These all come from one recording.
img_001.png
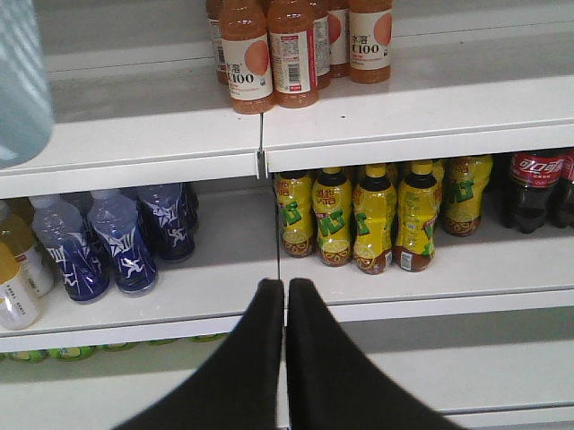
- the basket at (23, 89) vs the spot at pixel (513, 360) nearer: basket at (23, 89)
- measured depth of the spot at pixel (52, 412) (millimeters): 886
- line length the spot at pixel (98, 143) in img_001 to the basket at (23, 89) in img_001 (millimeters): 426
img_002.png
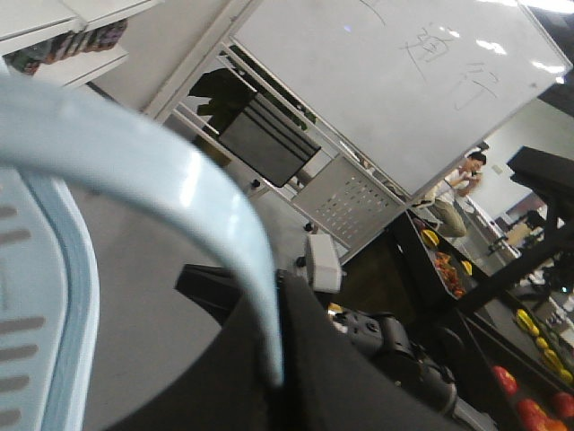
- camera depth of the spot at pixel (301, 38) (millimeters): 1828
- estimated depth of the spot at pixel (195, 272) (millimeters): 428
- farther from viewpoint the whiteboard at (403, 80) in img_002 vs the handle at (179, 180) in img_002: whiteboard
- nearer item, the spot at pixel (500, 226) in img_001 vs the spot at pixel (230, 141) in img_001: spot at pixel (230, 141) in img_001
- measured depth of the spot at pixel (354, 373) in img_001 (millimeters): 74
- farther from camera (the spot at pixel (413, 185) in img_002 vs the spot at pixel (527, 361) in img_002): spot at pixel (413, 185) in img_002
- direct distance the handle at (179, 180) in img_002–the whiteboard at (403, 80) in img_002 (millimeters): 1950
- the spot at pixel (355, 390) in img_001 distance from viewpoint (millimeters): 69
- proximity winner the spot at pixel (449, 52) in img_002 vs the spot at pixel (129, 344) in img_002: spot at pixel (129, 344) in img_002
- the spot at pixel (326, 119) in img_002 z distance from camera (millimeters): 2002
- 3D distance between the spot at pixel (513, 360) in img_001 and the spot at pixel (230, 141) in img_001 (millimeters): 729
